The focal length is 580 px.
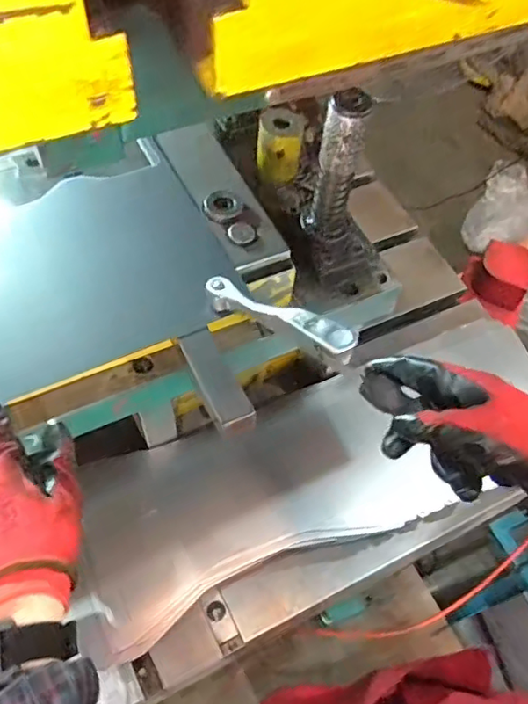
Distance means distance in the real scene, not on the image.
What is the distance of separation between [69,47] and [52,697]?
309 mm

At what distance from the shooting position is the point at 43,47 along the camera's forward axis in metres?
0.138

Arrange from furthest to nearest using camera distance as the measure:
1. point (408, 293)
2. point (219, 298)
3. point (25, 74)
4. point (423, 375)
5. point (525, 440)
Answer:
point (408, 293) > point (219, 298) > point (423, 375) > point (525, 440) > point (25, 74)

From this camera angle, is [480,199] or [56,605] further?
[480,199]

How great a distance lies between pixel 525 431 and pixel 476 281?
1.156m

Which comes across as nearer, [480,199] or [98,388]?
[98,388]

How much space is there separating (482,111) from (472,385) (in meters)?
2.617

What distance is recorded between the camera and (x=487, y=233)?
8.100 feet

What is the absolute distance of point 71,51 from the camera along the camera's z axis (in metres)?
0.141

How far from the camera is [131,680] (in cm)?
62.6

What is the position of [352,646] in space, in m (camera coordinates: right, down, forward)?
(0.200, 0.665, 1.249)

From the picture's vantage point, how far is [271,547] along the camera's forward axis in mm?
661

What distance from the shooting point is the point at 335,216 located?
621mm

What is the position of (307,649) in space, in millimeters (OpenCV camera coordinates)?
(98, 666, 1239)

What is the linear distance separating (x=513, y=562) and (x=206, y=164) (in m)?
0.923

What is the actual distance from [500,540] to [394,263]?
588mm

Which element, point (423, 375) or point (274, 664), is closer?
point (423, 375)

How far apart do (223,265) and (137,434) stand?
9.10 inches

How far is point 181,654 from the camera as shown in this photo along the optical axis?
645 millimetres

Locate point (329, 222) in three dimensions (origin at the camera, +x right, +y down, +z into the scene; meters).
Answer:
(0.069, -0.133, 0.624)

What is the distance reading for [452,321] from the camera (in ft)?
3.060

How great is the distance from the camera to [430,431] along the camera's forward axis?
14.85 inches

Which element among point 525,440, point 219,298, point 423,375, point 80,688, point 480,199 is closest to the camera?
point 80,688
